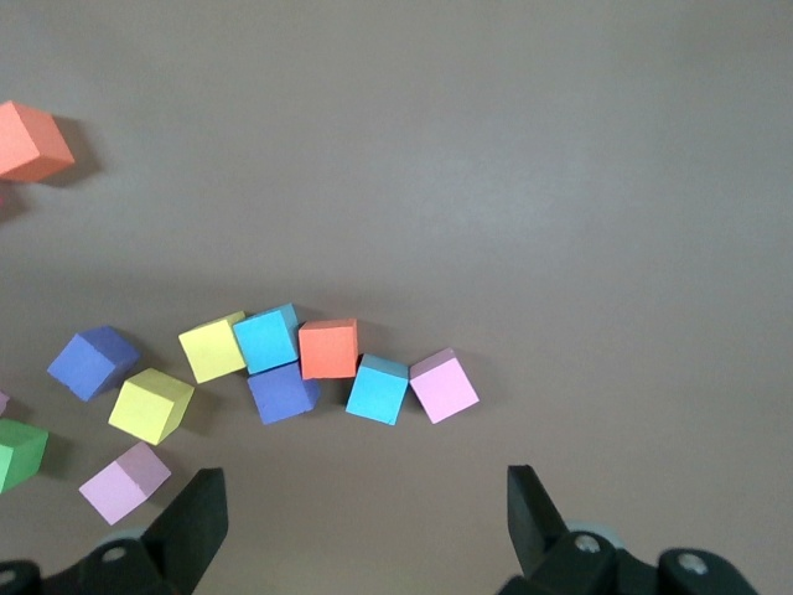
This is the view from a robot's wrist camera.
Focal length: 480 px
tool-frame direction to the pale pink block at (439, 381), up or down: down
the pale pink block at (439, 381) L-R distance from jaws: 6.0 cm right
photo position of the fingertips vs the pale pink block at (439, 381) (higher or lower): lower
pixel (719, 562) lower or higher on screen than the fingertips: lower
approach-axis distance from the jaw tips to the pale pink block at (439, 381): 37.8 cm
